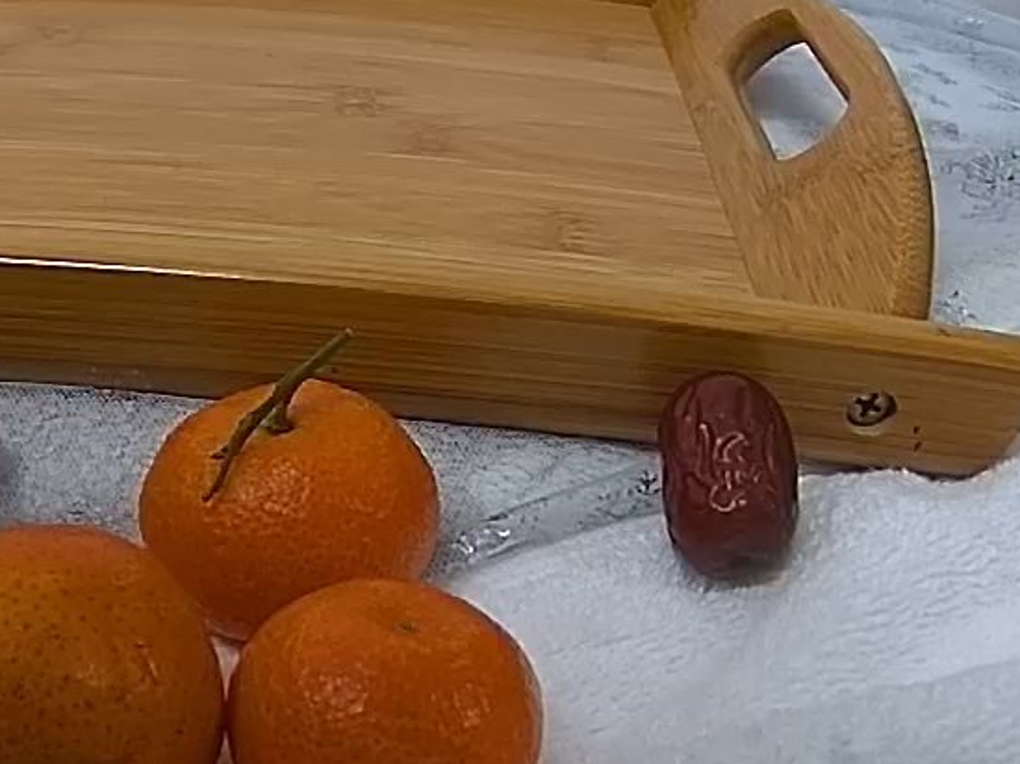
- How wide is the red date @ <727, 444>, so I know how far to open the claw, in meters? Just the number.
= 0.020
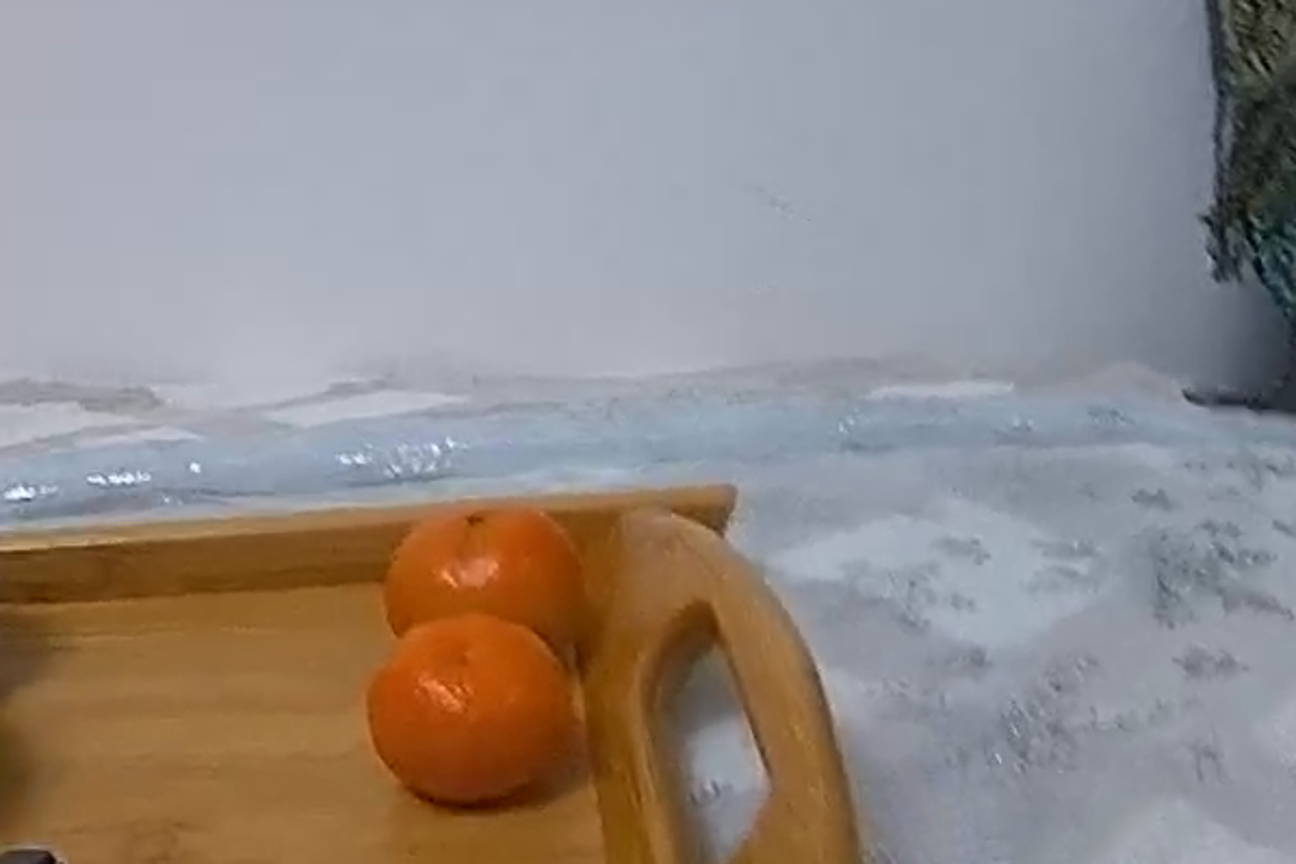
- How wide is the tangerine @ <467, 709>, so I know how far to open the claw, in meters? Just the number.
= 0.038
